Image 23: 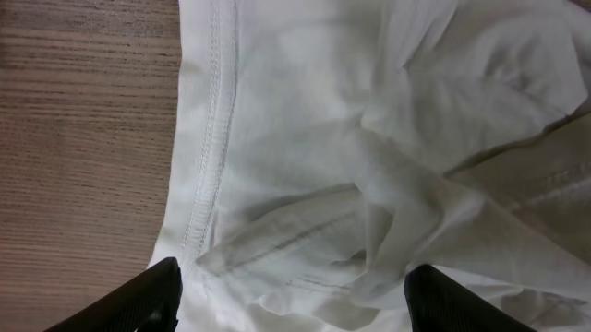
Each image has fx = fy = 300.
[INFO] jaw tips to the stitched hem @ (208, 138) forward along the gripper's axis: 3.6 cm
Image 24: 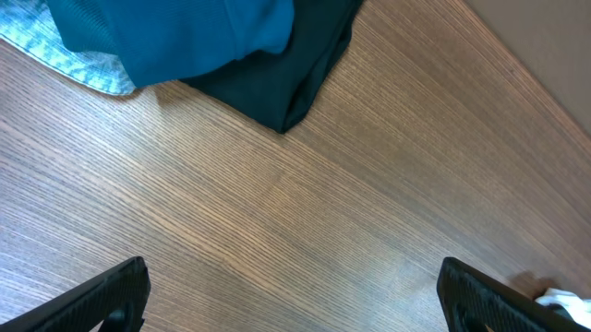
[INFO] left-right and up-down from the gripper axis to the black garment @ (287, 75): 0.6 cm to the left; 3.4 cm up
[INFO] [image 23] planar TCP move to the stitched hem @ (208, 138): 3.2 cm to the left; 3.2 cm up
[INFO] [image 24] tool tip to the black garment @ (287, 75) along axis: 16.9 cm
